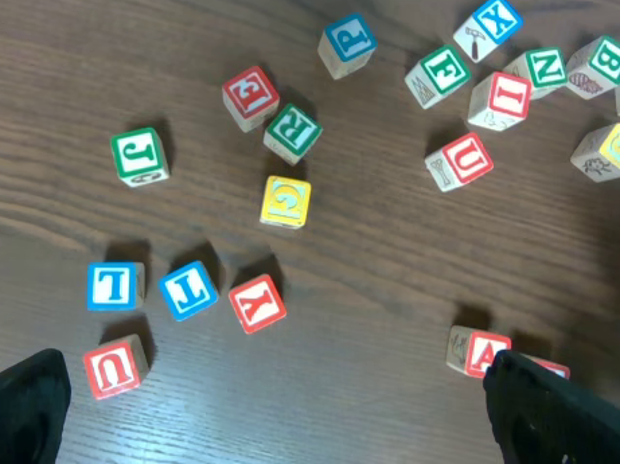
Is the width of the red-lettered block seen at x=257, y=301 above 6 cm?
Nope
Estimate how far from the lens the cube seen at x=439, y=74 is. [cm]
31.1 cm
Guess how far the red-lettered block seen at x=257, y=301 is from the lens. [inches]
11.3 in
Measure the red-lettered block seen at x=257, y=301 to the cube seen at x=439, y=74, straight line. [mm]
205 mm
